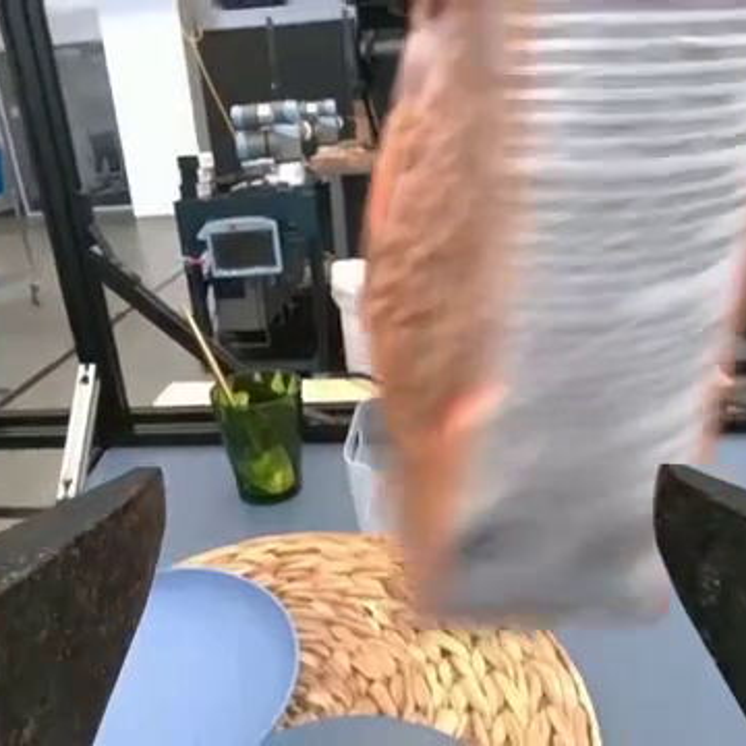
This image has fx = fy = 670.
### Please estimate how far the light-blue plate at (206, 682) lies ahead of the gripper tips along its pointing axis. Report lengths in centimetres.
23.2

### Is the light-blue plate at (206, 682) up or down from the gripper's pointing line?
down

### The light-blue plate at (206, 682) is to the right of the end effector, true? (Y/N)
N

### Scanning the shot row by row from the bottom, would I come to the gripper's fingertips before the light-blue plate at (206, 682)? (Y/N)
N

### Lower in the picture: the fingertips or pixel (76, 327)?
the fingertips

